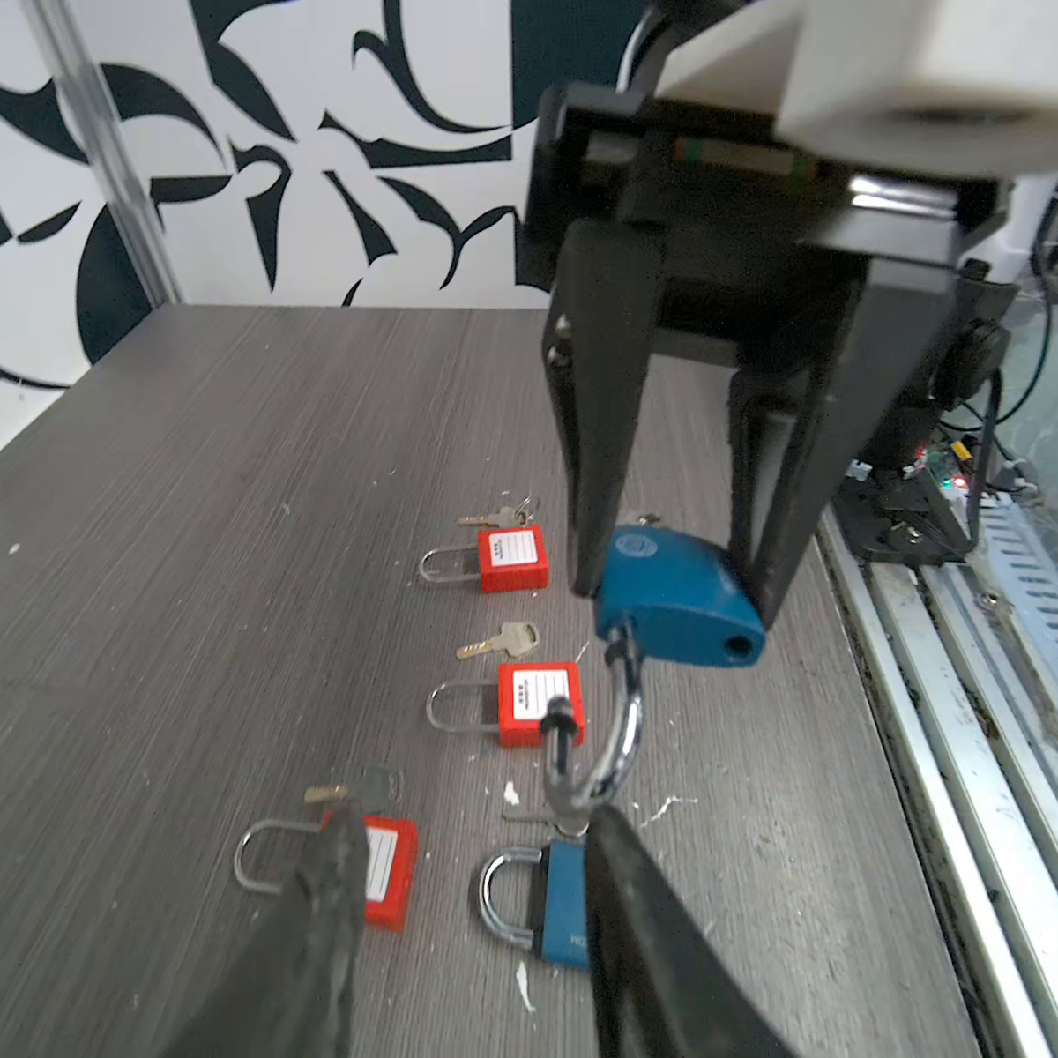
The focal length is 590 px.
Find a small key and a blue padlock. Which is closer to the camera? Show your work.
Small key: pixel (516, 637), depth ≈ 37.6 cm
Blue padlock: pixel (669, 582), depth ≈ 13.6 cm
Comparison: 13.6 < 37.6
Closer to the camera: blue padlock
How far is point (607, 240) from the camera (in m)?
0.123
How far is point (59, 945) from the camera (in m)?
0.276
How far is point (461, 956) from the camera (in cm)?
26.2
